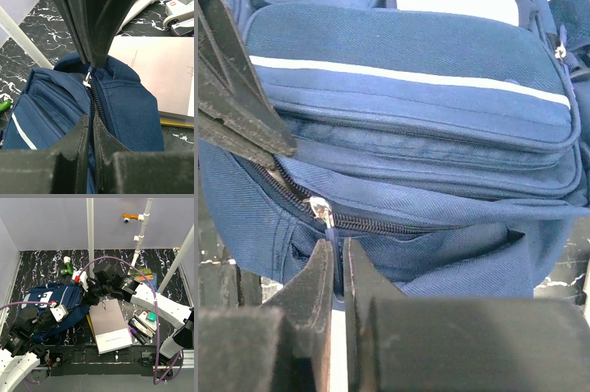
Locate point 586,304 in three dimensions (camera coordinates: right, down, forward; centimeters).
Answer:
(19.2, 11.0, 38.2)

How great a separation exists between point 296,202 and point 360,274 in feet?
0.228

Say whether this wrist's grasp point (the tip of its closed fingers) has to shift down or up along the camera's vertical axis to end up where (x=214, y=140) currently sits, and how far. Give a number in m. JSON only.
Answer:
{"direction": "up", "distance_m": 0.042}

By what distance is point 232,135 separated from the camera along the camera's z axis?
13.8 centimetres

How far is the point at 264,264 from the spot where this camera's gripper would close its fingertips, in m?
0.046

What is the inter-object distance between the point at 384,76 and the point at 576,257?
30.6 centimetres

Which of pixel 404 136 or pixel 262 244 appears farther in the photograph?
pixel 404 136

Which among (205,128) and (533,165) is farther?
(533,165)

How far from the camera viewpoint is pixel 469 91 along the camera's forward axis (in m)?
0.225

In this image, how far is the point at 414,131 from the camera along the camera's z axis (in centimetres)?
19.6

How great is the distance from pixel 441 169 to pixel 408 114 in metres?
0.035

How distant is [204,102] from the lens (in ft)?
0.401

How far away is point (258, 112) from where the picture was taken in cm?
14.2

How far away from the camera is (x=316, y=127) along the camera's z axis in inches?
7.36

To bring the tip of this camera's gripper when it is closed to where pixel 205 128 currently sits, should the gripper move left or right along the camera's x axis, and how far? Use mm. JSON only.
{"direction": "left", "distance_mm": 45}

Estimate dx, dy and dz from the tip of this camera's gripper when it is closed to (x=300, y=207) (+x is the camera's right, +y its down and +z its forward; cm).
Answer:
(-1.4, -1.4, 0.9)

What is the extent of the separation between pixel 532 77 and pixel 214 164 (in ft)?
0.699

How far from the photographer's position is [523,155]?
222 mm

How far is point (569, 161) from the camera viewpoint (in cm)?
24.4

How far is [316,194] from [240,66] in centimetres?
6.8

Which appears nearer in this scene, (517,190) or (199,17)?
(199,17)

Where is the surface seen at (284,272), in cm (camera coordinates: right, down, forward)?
(-5.3, 3.7, 16.5)

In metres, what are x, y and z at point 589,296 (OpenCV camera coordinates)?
(0.193, 0.100, 0.379)

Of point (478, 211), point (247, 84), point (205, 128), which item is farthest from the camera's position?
point (478, 211)

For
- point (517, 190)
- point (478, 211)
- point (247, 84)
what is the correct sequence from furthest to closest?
1. point (517, 190)
2. point (478, 211)
3. point (247, 84)

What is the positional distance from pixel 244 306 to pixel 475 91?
1.076ft

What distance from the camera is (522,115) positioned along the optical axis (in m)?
0.230
